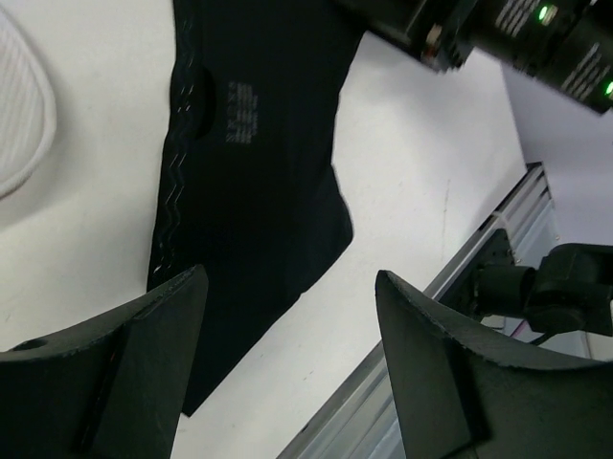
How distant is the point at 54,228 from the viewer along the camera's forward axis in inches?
8.04

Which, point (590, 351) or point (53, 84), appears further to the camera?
point (590, 351)

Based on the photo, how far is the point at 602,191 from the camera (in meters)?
0.58

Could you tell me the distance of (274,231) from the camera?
28.7 centimetres

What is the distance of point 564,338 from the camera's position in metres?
0.67

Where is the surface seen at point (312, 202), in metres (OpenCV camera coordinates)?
(0.006, -0.025, 0.312)

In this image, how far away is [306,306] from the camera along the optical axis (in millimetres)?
313

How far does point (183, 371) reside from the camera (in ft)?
0.40

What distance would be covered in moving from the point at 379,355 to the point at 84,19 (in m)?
0.35

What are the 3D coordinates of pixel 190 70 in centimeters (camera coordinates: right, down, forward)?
(-7.7, -10.8, 24.9)

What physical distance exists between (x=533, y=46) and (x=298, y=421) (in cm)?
32.1

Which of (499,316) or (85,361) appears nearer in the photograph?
(85,361)

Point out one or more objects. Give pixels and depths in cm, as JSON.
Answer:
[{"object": "bra", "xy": [253, 163], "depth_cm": 27.5}]

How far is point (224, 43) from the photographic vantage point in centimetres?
26.0

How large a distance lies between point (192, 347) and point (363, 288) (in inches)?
9.58

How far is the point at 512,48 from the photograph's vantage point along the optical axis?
0.801ft

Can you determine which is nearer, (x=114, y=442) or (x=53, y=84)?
(x=114, y=442)

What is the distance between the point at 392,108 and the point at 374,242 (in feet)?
0.46
